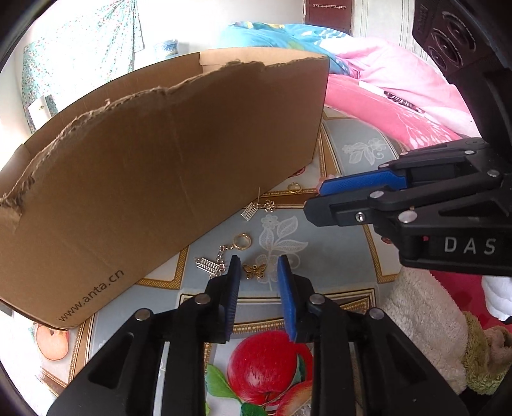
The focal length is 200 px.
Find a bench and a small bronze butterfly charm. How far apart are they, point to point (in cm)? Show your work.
Bench: pixel (352, 256), depth ~ 12.3 cm
Small bronze butterfly charm: pixel (254, 271), depth ~ 11.9 cm
Gap across the image ~ 6.8 cm
Depth gap = 12.3 - 11.9 = 0.4 cm
Straight-line distance = sqrt(gap across the image**2 + depth gap**2) = sqrt(6.8**2 + 0.4**2) = 6.8 cm
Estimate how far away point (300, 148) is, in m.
0.154
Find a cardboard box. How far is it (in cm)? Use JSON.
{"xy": [160, 154], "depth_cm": 7.5}
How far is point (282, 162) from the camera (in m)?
0.149
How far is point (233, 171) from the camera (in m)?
0.117
